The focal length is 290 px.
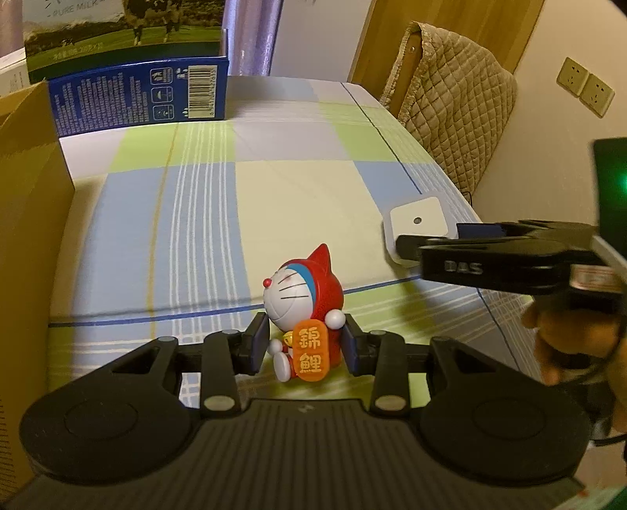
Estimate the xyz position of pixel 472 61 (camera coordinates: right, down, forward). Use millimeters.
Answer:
(381, -429, 488)

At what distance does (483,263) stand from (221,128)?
33.0 cm

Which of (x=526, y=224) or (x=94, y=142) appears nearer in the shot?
(x=526, y=224)

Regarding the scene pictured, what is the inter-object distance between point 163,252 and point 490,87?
0.78 metres

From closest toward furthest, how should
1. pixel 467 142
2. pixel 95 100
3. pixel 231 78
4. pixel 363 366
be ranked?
pixel 363 366, pixel 95 100, pixel 231 78, pixel 467 142

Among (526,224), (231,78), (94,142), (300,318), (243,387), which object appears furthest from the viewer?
(231,78)

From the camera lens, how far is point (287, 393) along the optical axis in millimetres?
175

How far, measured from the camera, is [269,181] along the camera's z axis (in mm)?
295

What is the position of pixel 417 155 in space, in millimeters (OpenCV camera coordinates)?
(167, -142, 404)

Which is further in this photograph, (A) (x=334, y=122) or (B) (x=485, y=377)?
(A) (x=334, y=122)

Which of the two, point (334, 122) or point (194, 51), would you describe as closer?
point (194, 51)

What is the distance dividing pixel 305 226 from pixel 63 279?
221mm

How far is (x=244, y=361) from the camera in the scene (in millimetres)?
99

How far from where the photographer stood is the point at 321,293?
0.474 ft

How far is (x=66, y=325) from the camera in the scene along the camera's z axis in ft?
0.52

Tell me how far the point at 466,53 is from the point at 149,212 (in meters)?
0.69

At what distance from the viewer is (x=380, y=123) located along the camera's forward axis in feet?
1.46

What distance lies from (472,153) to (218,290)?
0.78m

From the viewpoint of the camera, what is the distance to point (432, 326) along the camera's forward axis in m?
0.23

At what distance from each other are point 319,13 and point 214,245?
75.7cm

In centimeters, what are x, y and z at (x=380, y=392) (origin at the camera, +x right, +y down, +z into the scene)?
(1.9, 3.6, 6.5)

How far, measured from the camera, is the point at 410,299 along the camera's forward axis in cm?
24.2

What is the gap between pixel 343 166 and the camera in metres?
0.34
